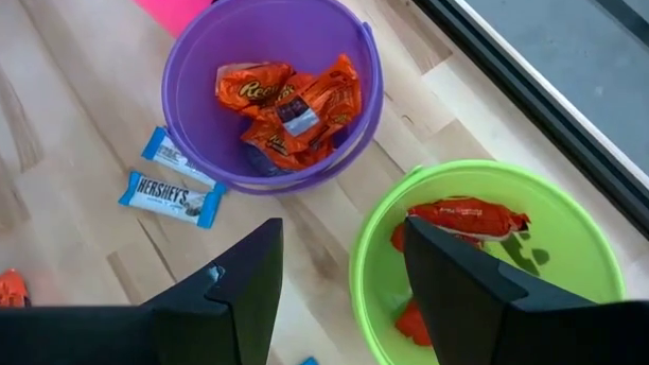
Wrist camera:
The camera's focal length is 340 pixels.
### Is the round purple plastic bucket at x=194, y=52 less than 10 centimeters from the camera? Yes or no?
No

### i need the depth for the round lime green plastic bucket at x=576, y=232
The depth is 20.4 centimeters.

### what's the real distance the round purple plastic bucket at x=194, y=52 to the round lime green plastic bucket at x=576, y=232
They're about 27.8 centimeters apart.

### Please give distance of pixel x=216, y=77 from pixel x=234, y=232.
Around 14.0 centimeters.

### I'd like to know which is nearer the camera: pixel x=448, y=243 or pixel x=449, y=194.
Pixel x=448, y=243 is nearer.

### How far off is pixel x=216, y=77 from whoever took this picture?
Close to 27.8 centimeters.

### Measured from the camera, is pixel x=492, y=212 farther than pixel x=234, y=232? Yes or no?
No

